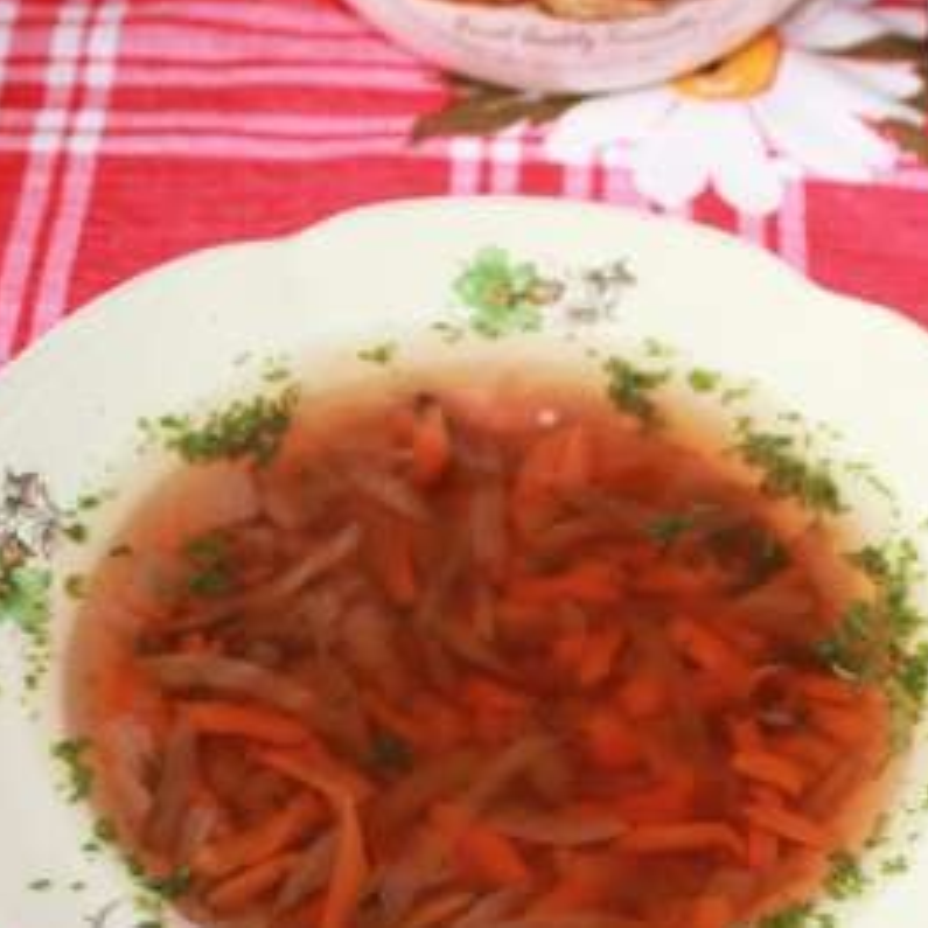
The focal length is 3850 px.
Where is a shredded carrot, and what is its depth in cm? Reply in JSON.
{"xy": [257, 842], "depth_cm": 71.8}
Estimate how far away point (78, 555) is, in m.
0.763
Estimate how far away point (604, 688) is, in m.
0.749
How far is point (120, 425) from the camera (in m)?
0.780
